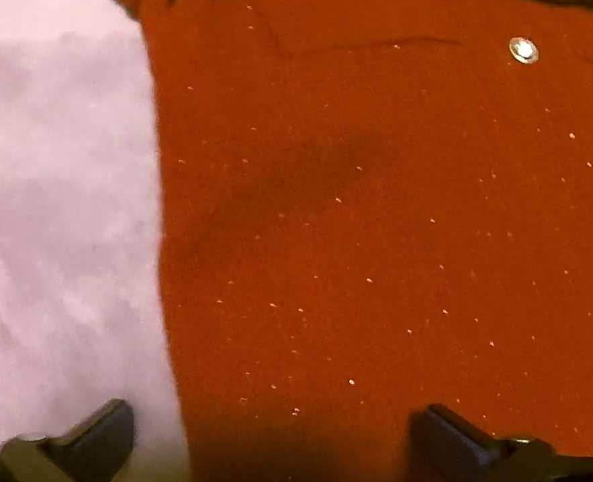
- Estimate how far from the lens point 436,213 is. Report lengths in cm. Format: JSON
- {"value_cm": 19.5}
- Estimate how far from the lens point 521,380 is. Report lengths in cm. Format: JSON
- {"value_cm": 16.4}
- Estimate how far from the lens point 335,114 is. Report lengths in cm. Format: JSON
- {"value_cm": 19.9}
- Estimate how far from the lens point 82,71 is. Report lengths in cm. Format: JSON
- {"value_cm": 22.2}
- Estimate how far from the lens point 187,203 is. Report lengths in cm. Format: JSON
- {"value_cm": 17.1}
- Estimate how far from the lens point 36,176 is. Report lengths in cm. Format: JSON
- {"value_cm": 18.6}
